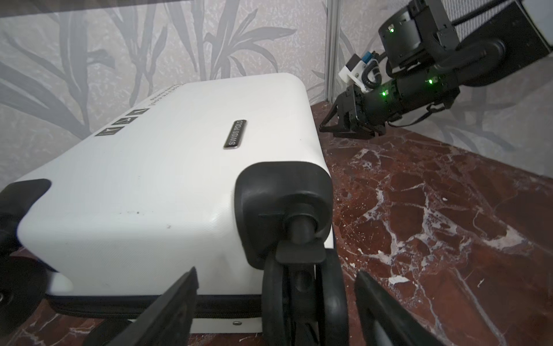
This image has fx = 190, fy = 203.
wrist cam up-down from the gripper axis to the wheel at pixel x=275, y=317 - down: 0.7 in
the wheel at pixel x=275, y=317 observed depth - 3.8 in
